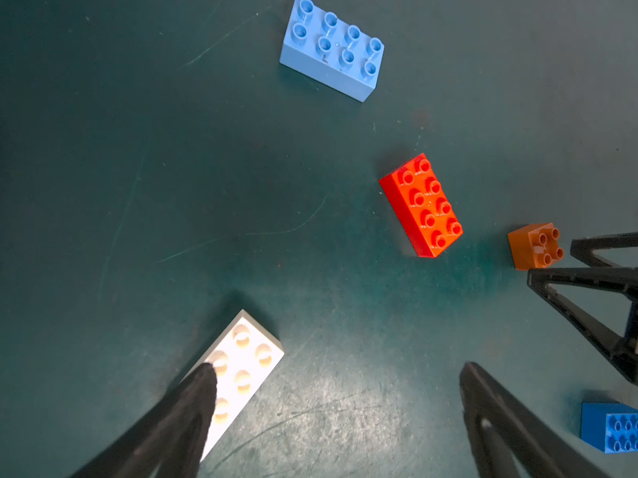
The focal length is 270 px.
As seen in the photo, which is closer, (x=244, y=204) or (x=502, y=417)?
(x=502, y=417)

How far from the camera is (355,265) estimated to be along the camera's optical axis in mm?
183

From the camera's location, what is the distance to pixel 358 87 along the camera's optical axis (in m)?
0.177

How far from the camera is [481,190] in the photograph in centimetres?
21.5

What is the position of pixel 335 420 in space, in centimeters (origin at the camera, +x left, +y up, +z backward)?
(-1.2, -11.1, -17.7)

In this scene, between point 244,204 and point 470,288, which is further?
point 470,288

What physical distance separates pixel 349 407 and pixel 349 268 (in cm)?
8.7

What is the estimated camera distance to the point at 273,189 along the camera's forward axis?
0.559 feet

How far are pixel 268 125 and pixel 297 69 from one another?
0.041 metres

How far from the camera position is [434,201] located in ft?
0.597

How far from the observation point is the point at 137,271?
15.1 cm

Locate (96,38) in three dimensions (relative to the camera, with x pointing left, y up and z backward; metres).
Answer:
(0.117, 0.100, -0.149)

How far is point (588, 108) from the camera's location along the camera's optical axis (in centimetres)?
25.8

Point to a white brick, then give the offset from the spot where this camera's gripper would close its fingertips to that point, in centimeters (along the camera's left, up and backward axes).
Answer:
(244, 363), offset (4.6, -1.3, -4.9)

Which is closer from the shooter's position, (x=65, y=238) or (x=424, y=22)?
(x=65, y=238)

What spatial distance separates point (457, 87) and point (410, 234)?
0.127 metres

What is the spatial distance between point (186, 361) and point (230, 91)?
0.488 feet

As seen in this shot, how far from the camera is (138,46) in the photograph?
0.504 feet
